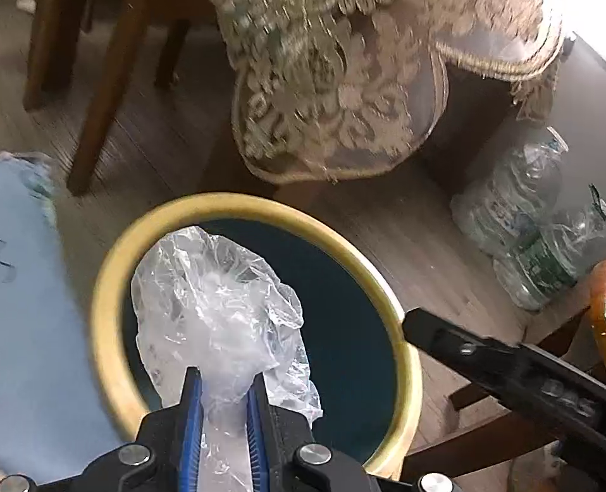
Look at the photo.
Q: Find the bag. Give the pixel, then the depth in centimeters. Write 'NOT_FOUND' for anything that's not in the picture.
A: (224, 317), 10.4 cm
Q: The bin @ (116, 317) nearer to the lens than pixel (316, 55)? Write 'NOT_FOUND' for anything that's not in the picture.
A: yes
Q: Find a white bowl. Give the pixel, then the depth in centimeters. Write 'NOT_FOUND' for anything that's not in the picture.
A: NOT_FOUND
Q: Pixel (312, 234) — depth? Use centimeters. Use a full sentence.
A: The estimated depth of pixel (312, 234) from the camera is 36.1 cm.
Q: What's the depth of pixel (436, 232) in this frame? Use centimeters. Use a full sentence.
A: The camera is separated from pixel (436, 232) by 113.5 cm.
